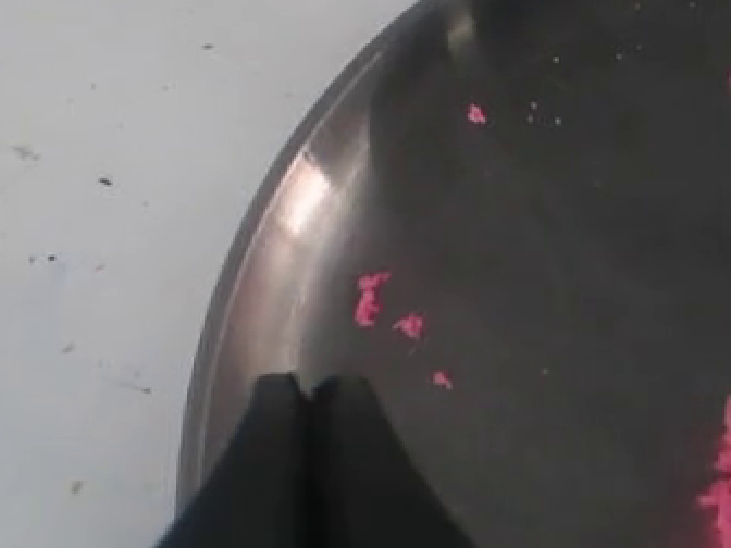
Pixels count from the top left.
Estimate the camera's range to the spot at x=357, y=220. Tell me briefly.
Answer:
Estimated at 21.3cm.
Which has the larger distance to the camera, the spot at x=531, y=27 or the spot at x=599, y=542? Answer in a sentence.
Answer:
The more distant is the spot at x=531, y=27.
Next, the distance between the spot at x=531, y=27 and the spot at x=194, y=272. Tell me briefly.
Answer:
Estimated: 9.0cm.
